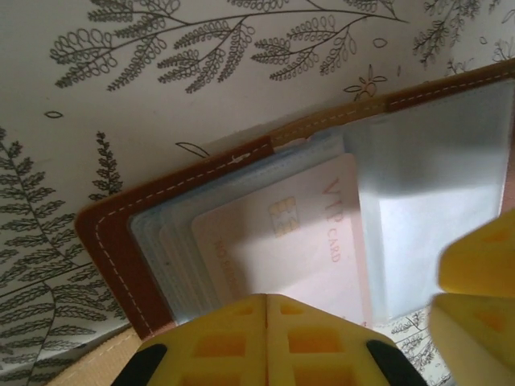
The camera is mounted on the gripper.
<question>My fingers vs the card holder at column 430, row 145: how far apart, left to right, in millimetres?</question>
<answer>60 to the right</answer>
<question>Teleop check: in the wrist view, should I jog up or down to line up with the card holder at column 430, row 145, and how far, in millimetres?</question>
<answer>38 up</answer>
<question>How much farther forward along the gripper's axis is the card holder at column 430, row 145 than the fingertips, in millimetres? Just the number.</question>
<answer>40</answer>
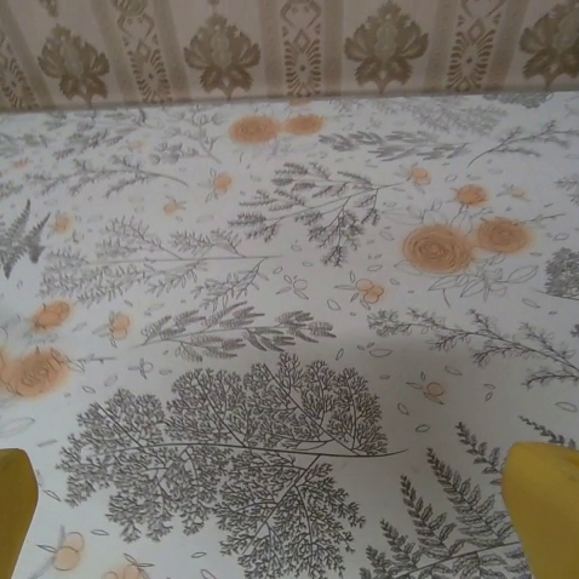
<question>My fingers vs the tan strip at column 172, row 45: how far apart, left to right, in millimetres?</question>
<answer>78 to the left</answer>
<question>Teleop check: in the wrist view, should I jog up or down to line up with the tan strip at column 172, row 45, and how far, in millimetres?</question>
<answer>90 up</answer>
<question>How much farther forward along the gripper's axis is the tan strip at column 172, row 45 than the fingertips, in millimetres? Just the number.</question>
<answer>396</answer>
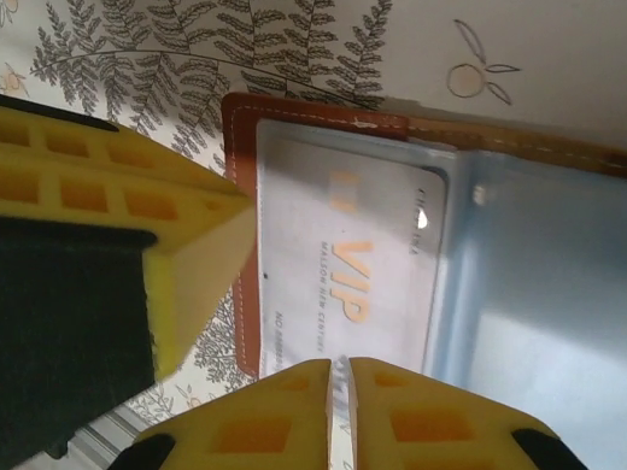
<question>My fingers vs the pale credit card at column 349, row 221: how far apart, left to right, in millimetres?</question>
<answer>3 to the right</answer>
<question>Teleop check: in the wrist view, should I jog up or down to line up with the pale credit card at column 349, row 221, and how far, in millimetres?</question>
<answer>12 up</answer>
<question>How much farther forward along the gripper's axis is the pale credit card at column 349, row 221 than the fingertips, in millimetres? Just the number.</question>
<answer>45</answer>
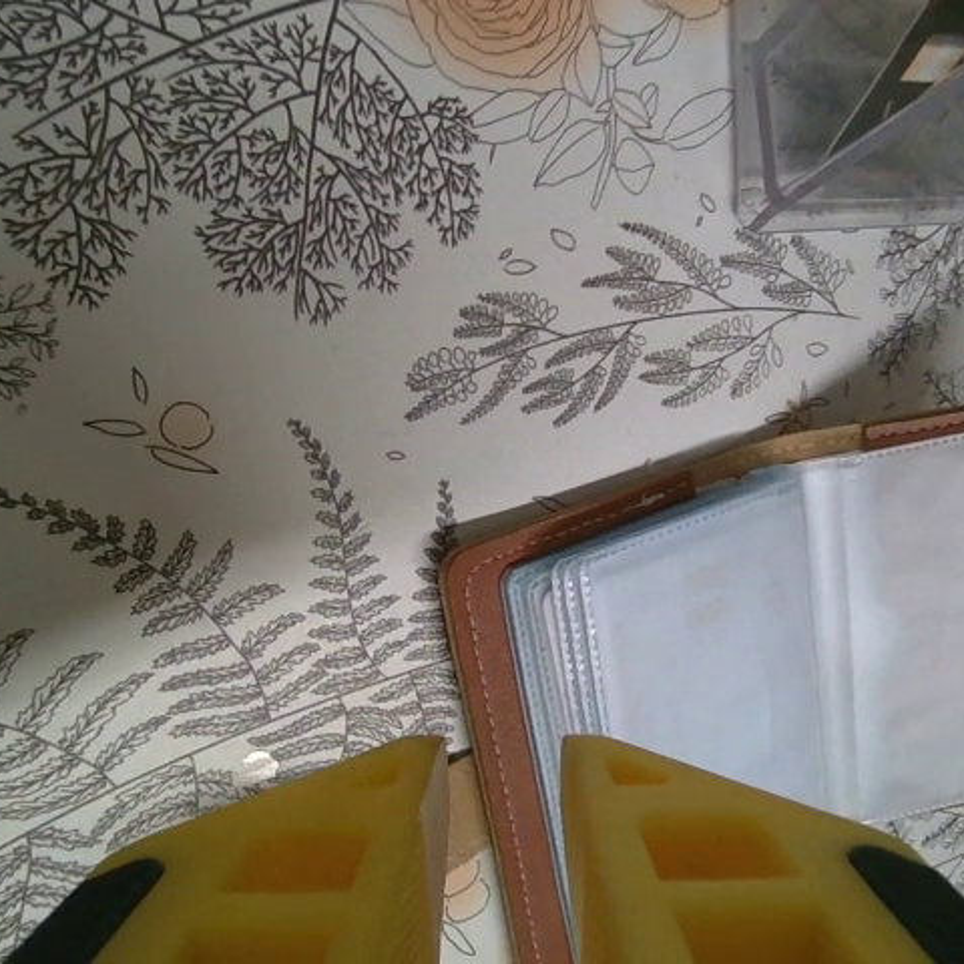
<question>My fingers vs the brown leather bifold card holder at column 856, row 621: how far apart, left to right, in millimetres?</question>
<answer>80 to the right</answer>
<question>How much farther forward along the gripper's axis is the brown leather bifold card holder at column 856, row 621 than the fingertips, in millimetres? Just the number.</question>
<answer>75</answer>
